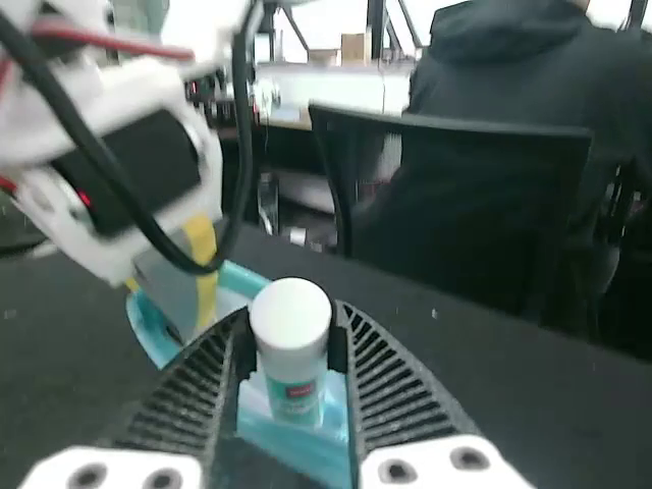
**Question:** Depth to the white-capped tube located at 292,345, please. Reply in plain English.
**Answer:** The distance from the camera to the white-capped tube located at 292,345 is 118 millimetres.

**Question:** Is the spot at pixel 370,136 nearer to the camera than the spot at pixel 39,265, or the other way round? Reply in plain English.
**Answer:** The spot at pixel 39,265 and the spot at pixel 370,136 differ in depth, and the closer of them is the spot at pixel 39,265.

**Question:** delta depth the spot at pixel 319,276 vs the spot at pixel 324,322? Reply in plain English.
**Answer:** The additional distance from the camera to the spot at pixel 319,276, beyond the spot at pixel 324,322, is 394 millimetres.

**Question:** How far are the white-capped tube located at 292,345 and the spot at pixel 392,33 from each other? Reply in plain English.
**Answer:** Measured point to point, the white-capped tube located at 292,345 and the spot at pixel 392,33 are 2280 millimetres apart.

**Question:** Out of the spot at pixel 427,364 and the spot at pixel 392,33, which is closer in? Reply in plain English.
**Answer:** Of the spot at pixel 427,364 and the spot at pixel 392,33, the lower depth value goes to the spot at pixel 427,364.

